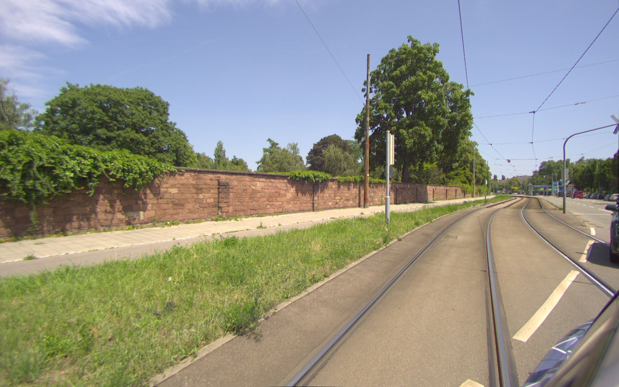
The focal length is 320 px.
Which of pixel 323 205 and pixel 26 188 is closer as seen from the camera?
pixel 26 188

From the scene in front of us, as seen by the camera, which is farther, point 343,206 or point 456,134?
point 456,134

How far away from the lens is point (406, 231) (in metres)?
10.8

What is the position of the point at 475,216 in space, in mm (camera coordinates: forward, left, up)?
(17836, -9499, -1456)

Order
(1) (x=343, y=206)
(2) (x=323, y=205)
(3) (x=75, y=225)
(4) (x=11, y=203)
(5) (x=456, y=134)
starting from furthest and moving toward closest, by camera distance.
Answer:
(5) (x=456, y=134) > (1) (x=343, y=206) > (2) (x=323, y=205) > (3) (x=75, y=225) > (4) (x=11, y=203)

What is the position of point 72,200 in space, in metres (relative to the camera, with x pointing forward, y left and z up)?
(9.01, 6.56, -0.29)

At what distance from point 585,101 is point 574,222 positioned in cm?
581

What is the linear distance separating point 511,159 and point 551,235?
39237 millimetres

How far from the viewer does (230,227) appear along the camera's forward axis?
1141 cm

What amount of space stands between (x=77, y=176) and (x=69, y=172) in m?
0.29

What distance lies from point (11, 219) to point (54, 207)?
0.93 metres

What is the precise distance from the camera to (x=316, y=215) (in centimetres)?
1628

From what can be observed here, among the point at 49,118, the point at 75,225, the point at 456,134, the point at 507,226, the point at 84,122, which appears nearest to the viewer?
the point at 75,225

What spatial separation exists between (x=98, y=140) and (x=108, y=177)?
141 ft

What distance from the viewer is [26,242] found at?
25.9 feet

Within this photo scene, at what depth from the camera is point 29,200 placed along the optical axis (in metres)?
8.06

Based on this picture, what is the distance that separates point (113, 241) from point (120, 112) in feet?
146

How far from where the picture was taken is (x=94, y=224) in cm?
947

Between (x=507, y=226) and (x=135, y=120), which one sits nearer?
(x=507, y=226)

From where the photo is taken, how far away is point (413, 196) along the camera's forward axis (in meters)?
33.7

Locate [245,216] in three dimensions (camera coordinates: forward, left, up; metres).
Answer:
(14.37, 2.69, -1.16)

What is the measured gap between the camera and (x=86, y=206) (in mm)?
9310

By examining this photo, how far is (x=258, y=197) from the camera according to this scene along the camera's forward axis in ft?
49.4
